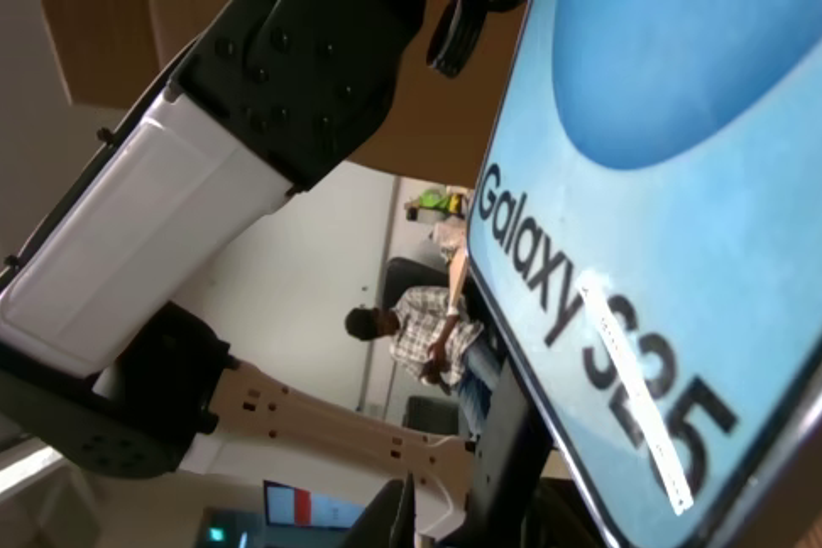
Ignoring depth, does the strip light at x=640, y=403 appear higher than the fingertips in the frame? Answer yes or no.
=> yes
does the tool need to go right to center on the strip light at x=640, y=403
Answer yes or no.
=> yes
